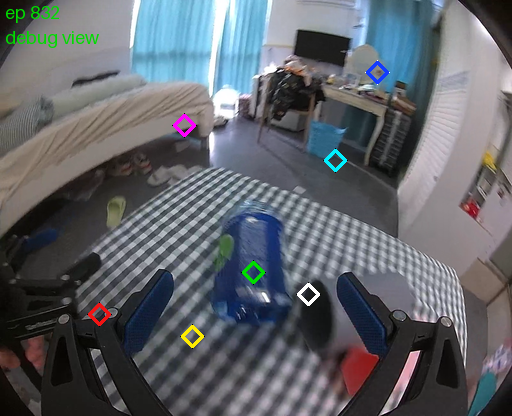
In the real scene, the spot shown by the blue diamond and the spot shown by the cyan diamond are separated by 50.2 in, point to point.
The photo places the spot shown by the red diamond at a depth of 5.5 in.
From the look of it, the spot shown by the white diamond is 6.8 in from the camera.
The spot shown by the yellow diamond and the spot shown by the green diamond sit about 3.5 in from each other.
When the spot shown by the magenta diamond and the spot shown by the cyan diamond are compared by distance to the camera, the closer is the spot shown by the magenta diamond.
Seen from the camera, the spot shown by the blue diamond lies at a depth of 58.4 in.
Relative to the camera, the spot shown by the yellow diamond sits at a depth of 6.0 in.
